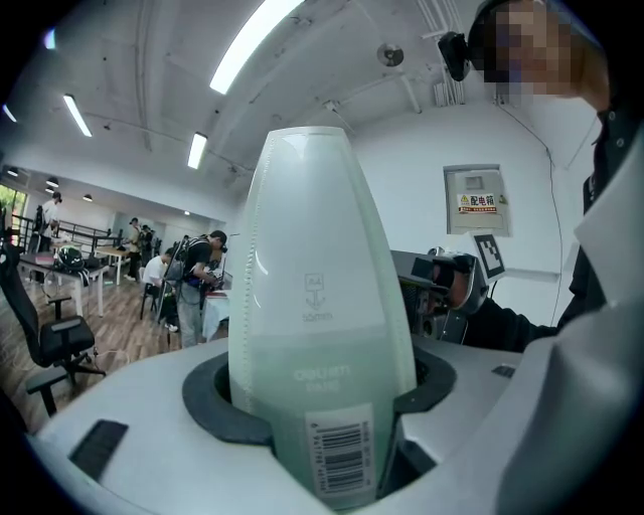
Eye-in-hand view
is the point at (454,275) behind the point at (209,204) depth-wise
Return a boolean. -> False
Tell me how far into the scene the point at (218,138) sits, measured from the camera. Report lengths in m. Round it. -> I'd estimate 2.1 m.
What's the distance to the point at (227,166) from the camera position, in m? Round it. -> About 2.9 m.
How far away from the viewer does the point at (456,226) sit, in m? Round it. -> The camera is 0.9 m from the point at (456,226).
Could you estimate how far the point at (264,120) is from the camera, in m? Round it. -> About 1.8 m.
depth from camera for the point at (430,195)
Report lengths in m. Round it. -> 1.0 m, roughly.
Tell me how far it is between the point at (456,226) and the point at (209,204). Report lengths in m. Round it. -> It's about 4.8 m.
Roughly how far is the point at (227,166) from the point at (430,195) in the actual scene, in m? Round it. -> Approximately 3.9 m.
